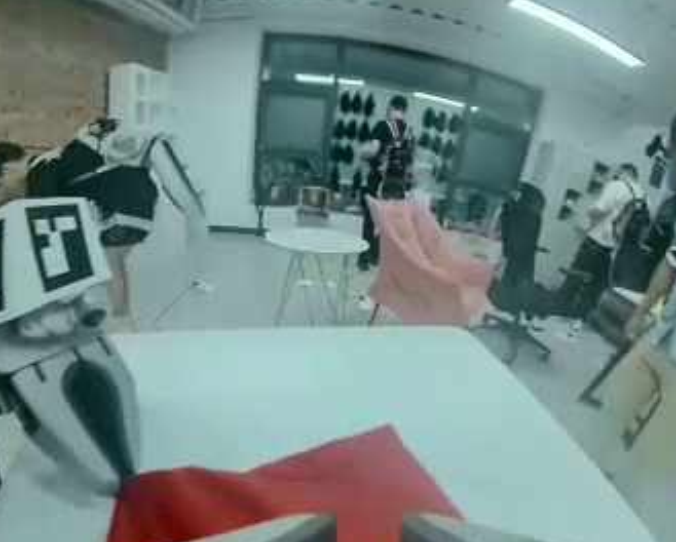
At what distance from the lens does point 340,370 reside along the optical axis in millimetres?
382

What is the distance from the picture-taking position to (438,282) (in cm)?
152.2

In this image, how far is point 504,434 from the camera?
0.959 ft

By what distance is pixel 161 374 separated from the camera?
341 mm

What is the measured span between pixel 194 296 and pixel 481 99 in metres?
4.127

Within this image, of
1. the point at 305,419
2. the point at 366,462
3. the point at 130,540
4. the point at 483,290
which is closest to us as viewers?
the point at 130,540

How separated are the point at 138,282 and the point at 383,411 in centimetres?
288.8

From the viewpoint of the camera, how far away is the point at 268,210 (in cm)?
418.9

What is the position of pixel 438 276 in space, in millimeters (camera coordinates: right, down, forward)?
(497, 12, 1518)

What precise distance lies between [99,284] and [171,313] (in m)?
2.165

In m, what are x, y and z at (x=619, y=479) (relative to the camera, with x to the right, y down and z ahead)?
(1.414, 0.933, 0.939)

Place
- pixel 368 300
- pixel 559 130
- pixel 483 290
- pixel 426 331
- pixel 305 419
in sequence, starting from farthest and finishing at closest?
1. pixel 559 130
2. pixel 368 300
3. pixel 483 290
4. pixel 426 331
5. pixel 305 419

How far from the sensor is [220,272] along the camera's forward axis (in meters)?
2.885

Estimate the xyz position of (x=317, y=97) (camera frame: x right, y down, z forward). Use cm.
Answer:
(-28.2, -224.8, 401.9)

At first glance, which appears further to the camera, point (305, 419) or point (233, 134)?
point (233, 134)

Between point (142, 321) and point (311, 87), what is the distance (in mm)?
3477

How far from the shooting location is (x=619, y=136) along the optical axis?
3389 millimetres

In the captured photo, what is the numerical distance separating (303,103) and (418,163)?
5.506ft

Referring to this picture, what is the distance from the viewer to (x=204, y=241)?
12.654ft

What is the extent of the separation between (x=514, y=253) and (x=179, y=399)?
199.5cm

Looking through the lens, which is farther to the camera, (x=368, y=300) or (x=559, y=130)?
(x=559, y=130)

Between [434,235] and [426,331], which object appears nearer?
[426,331]

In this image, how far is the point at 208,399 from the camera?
0.311 metres
